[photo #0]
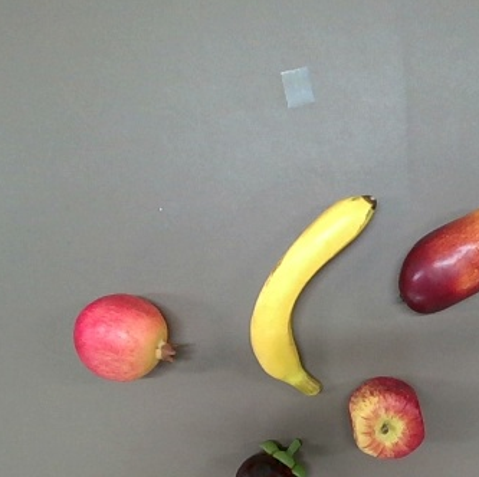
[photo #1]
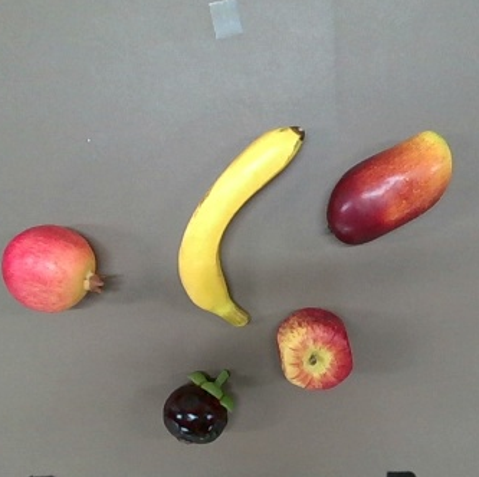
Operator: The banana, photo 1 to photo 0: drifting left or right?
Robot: Right
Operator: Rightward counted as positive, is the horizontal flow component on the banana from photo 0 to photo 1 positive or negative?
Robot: Negative
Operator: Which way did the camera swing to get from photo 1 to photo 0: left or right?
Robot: Left
